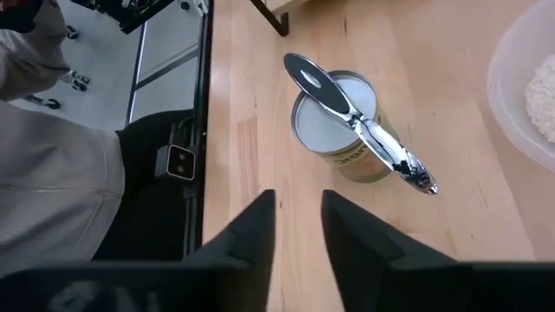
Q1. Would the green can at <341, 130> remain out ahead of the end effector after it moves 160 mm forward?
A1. No

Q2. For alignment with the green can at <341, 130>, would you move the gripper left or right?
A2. right

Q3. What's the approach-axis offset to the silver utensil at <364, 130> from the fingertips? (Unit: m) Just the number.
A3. 0.074

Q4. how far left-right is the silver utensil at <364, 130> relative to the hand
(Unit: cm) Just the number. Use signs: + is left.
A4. -4.3

